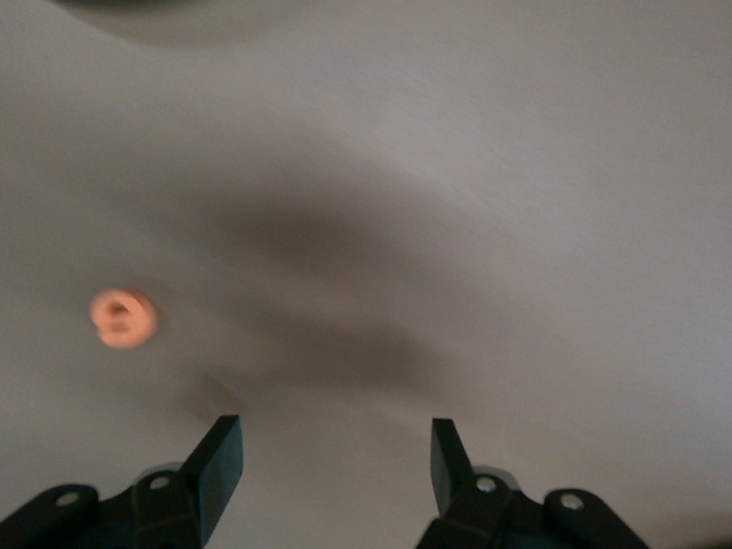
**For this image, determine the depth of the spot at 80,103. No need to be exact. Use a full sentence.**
The z-distance from the camera to the spot at 80,103 is 8 inches.

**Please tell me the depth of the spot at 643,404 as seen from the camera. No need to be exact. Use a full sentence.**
The distance from the camera to the spot at 643,404 comes out to 9 inches.

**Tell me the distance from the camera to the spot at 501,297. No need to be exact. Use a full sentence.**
From the lens, the spot at 501,297 is about 8 inches away.

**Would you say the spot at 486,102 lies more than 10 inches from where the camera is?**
no

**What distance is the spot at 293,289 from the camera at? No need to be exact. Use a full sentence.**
The depth of the spot at 293,289 is 8 inches.

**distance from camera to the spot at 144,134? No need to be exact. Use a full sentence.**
In this image, the depth of the spot at 144,134 is roughly 8 inches.

